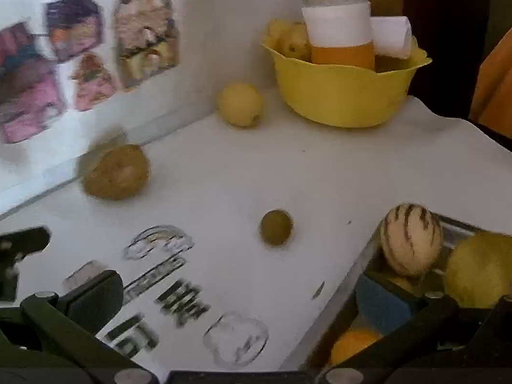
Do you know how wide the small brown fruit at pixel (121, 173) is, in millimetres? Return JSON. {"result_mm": 49}
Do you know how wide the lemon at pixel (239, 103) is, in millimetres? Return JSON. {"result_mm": 57}
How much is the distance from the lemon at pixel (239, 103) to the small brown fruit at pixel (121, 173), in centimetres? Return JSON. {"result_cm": 17.3}
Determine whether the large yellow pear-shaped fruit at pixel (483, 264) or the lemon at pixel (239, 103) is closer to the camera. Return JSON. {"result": "large yellow pear-shaped fruit"}
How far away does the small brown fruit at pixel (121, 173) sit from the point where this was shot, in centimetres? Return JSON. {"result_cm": 32.6}
